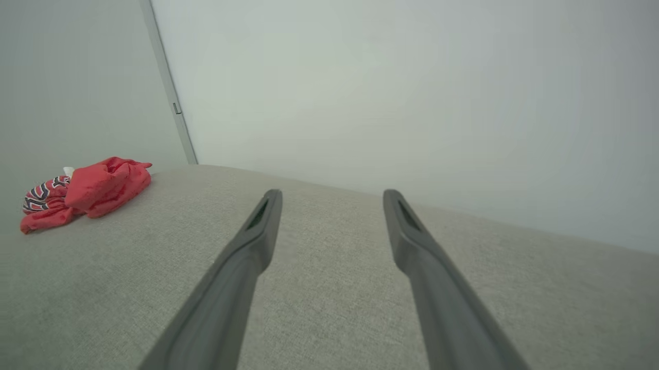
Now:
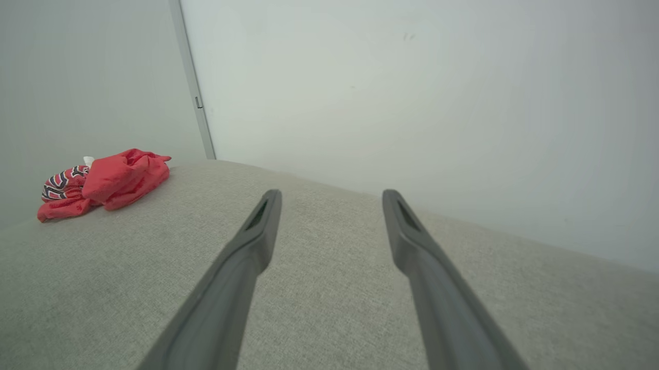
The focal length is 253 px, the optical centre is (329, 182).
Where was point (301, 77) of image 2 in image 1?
[277, 79]
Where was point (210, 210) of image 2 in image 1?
[192, 211]
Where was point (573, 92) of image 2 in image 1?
[525, 83]
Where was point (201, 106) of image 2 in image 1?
[179, 111]
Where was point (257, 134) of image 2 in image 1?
[237, 136]
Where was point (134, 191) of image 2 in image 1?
[116, 198]
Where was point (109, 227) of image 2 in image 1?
[94, 233]
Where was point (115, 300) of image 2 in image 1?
[104, 299]
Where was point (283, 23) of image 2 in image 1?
[256, 27]
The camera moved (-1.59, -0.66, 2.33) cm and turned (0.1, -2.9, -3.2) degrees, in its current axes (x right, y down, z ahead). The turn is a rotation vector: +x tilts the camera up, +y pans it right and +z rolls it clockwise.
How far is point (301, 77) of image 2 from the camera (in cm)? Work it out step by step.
Match in image 1: (277, 79)
Lens distortion: small
Corrected for the turn = (277, 79) rotated by (-0.1, 2.9, 3.2) degrees = (296, 78)
Shift in x = 296 - 301 = -5 px, too small to triangulate
Depth: about 60.9 cm
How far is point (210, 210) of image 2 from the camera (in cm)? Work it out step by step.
Match in image 1: (192, 211)
Lens distortion: small
Corrected for the turn = (192, 211) rotated by (-0.1, 2.9, 3.2) degrees = (207, 204)
Shift in y = 204 - 210 = -6 px, too small to triangulate
Depth: about 37.6 cm
